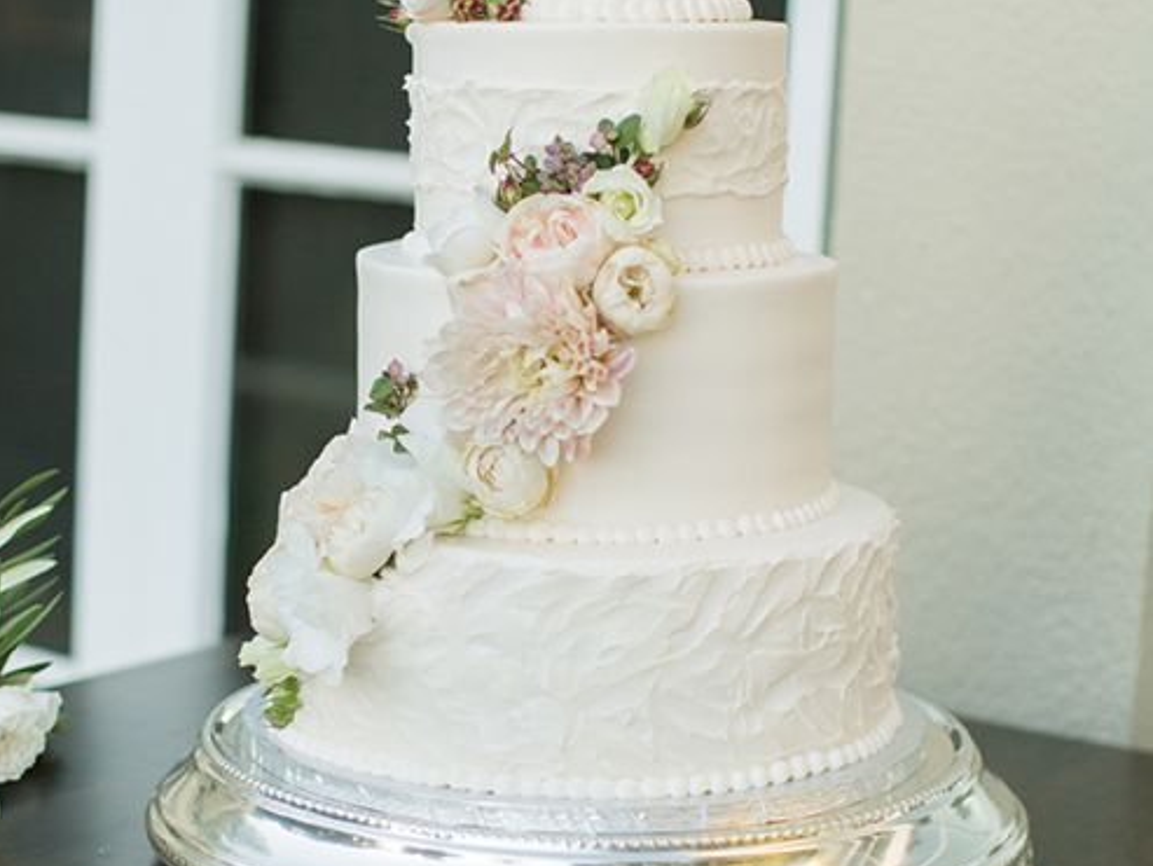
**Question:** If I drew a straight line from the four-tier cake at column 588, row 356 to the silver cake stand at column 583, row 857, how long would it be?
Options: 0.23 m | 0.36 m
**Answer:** 0.23 m

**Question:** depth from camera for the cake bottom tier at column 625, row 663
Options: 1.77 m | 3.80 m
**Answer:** 1.77 m

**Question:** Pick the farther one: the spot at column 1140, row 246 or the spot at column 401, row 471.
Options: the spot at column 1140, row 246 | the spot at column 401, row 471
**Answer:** the spot at column 1140, row 246

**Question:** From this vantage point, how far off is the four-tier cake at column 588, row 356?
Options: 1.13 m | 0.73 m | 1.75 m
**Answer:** 1.75 m

